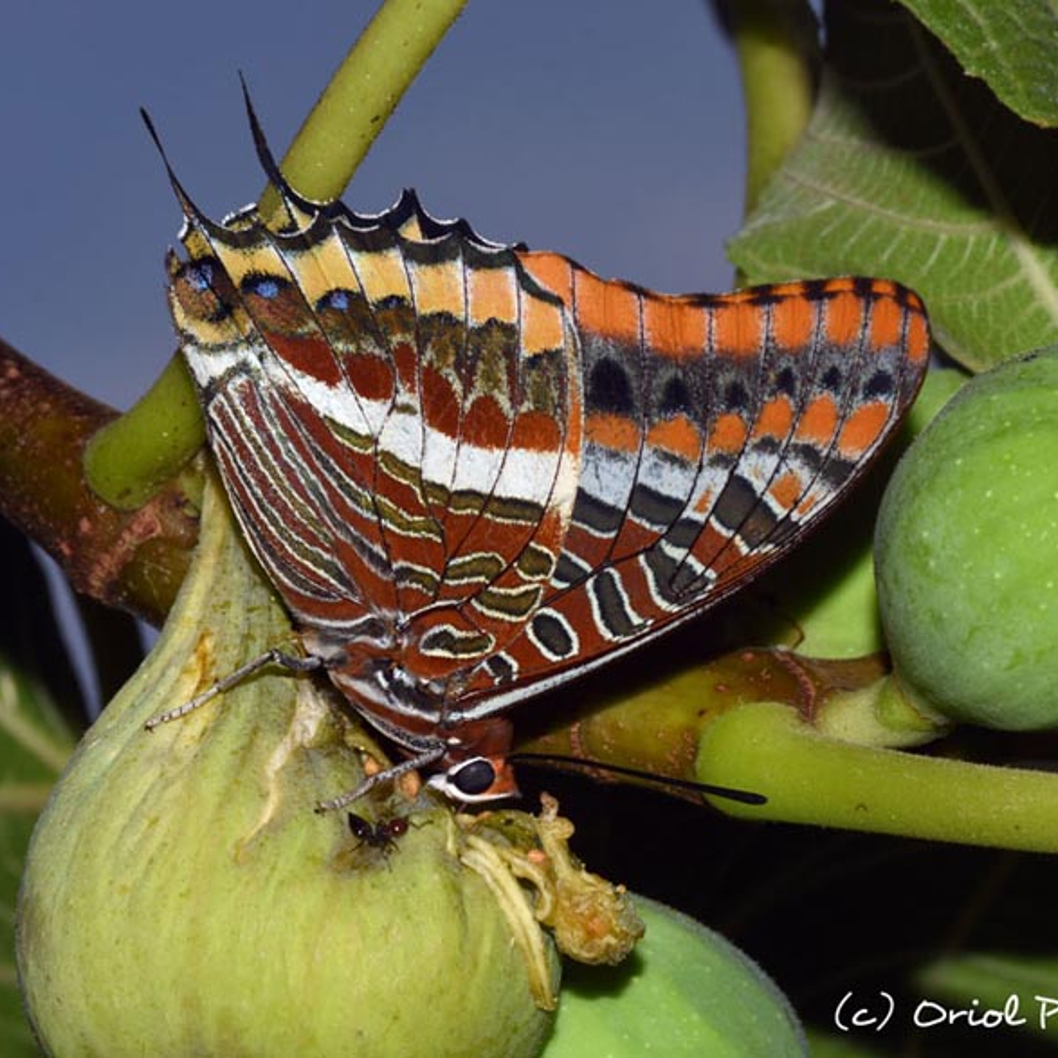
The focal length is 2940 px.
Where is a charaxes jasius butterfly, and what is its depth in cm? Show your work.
Location: (509, 447)
Endpoints: (211, 447), (871, 453)
Apparent span = √((871 - 211)² + (453 - 447)²) = 660 px
True span ≈ 4.8 cm
Depth = focal length · true span / apparent span = 2940 · 4.8 / 660 = 21.4 cm
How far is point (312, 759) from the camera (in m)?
0.204
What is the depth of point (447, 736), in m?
0.208
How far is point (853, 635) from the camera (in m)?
0.227
